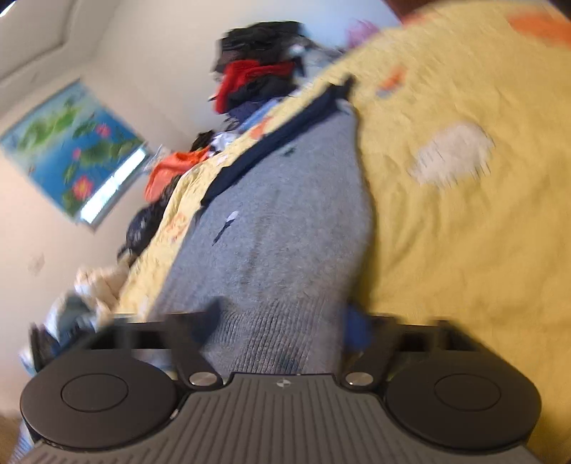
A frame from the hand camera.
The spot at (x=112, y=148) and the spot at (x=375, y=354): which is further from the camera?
the spot at (x=112, y=148)

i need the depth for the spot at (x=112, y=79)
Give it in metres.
2.293 m

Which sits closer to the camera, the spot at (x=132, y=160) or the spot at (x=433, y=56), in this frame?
the spot at (x=433, y=56)

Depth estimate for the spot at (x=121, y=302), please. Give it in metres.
0.725 m

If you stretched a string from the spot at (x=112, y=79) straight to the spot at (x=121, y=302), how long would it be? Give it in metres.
3.078 m

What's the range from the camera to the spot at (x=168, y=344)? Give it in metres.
0.071 m

